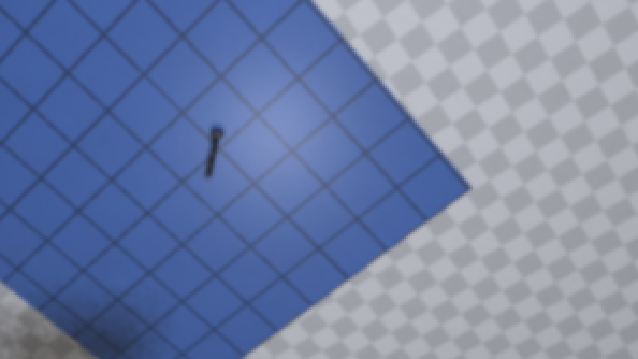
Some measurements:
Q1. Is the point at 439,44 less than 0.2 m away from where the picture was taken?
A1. No.

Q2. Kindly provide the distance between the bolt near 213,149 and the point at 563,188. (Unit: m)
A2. 0.205

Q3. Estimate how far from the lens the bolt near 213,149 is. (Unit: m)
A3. 0.348

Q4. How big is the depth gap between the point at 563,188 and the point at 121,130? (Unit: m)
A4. 0.054

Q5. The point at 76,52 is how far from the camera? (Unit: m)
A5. 0.322

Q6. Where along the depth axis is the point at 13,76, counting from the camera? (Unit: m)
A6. 0.321

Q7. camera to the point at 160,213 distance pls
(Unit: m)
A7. 0.364

